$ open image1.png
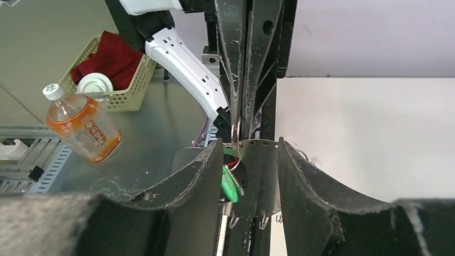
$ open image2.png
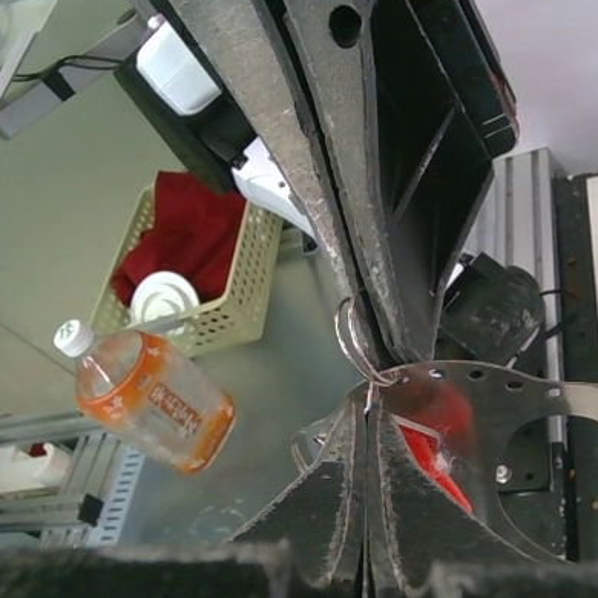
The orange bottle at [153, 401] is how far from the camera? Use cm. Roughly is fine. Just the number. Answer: 61
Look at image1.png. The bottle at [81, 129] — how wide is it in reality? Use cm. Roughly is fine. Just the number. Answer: 10
